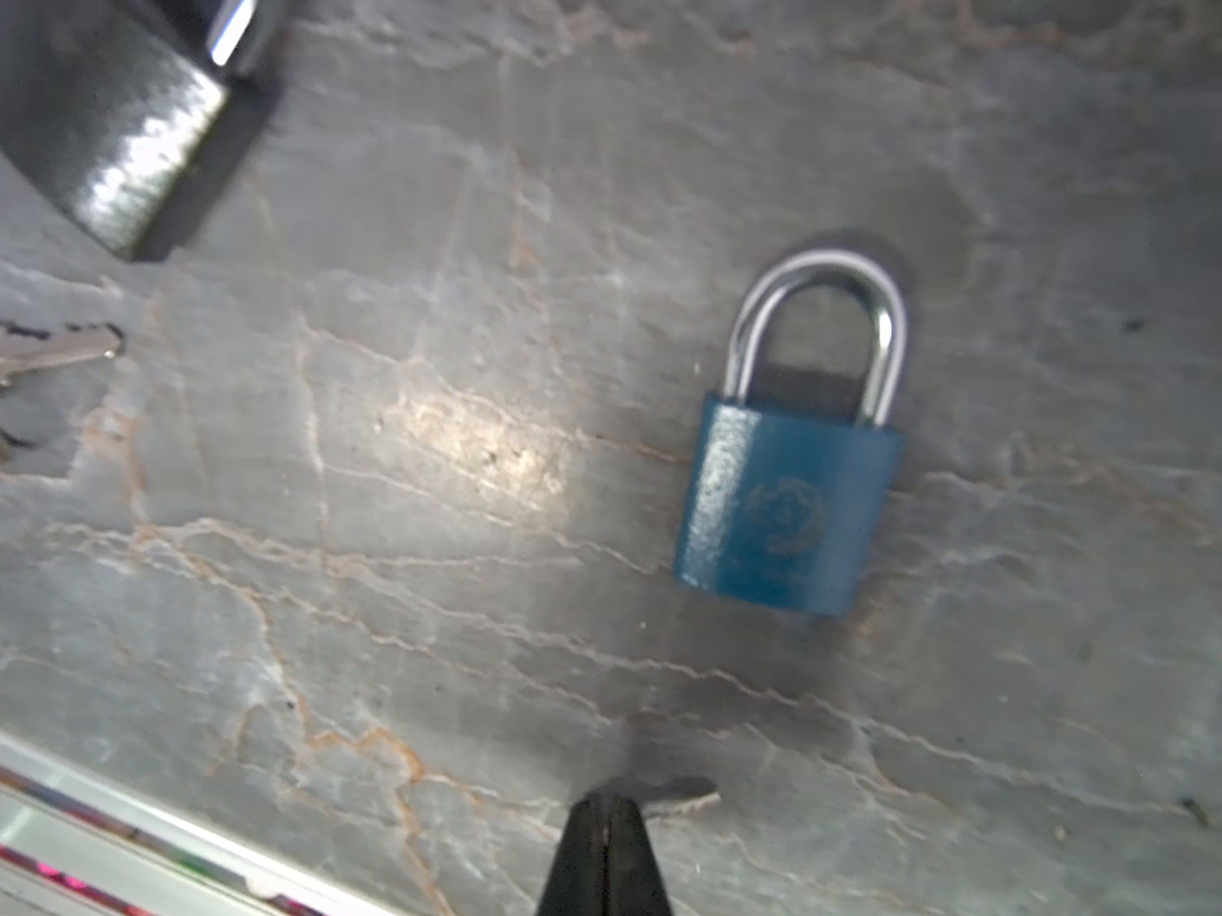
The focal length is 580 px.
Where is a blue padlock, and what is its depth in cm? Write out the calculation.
Position in the image: (791, 478)
Endpoints: (705, 405), (900, 448)
Apparent span = √((900 - 705)² + (448 - 405)²) = 200 px
True span ≈ 2.4 cm
Distance from the camera = focal length × true span / apparent span = 580 × 2.4 / 200 = 7.0 cm
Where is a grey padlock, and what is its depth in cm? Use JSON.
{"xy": [109, 92], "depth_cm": 7.1}
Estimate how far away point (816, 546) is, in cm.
7.5
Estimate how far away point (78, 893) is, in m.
0.159
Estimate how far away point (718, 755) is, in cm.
10.2
